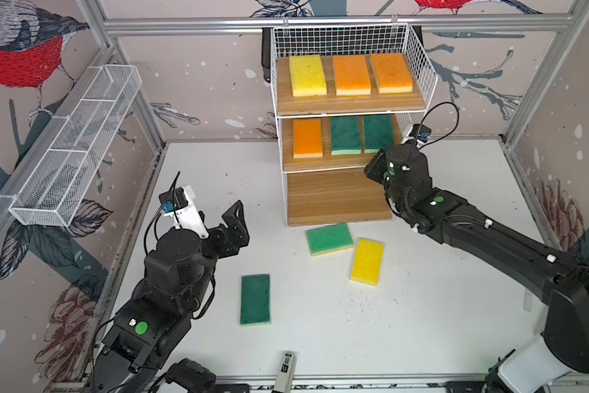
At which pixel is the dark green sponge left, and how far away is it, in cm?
(255, 291), 88.7 cm
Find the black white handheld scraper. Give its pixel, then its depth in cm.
(287, 361), 76.7 cm
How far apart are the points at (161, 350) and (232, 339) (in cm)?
42.9
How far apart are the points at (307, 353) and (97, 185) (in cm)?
67.3
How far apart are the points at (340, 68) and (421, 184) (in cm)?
30.8
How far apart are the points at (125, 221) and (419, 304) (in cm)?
86.0
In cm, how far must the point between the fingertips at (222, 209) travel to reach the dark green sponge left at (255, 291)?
29.3
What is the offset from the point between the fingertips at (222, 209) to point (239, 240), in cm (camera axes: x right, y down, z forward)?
4.7, 4.6, -6.8
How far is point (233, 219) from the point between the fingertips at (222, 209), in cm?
9.7
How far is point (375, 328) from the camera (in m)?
0.847
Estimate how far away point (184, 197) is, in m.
0.583
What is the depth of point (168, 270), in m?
0.458
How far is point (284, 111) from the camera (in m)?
0.715
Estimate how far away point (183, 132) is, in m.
1.255
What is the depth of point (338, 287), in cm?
91.6
